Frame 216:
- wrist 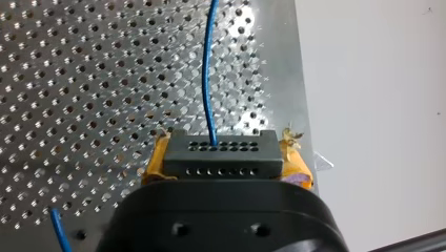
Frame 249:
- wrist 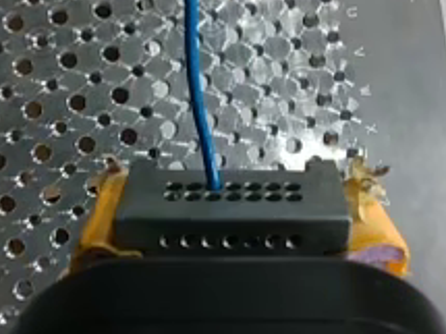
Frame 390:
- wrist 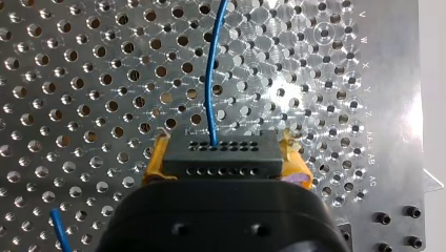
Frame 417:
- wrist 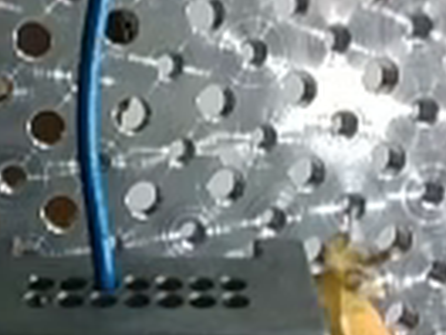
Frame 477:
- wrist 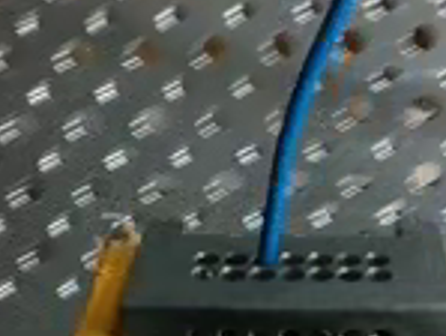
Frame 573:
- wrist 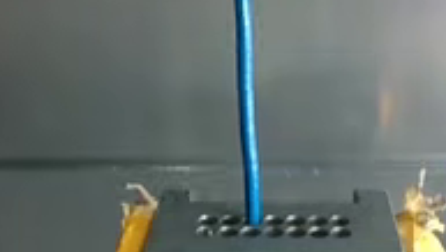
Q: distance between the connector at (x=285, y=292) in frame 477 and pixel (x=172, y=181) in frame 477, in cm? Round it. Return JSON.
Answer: {"estimate_cm": 18}
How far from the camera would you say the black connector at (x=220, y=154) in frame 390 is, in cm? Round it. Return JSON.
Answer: {"estimate_cm": 11}
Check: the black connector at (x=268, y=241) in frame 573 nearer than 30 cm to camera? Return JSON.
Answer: {"estimate": true}
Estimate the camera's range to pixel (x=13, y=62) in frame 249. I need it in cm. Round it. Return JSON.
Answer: {"estimate_cm": 30}
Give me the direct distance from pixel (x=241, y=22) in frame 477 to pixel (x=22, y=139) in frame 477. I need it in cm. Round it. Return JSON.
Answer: {"estimate_cm": 8}
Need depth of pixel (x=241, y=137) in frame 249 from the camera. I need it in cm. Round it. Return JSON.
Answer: {"estimate_cm": 32}
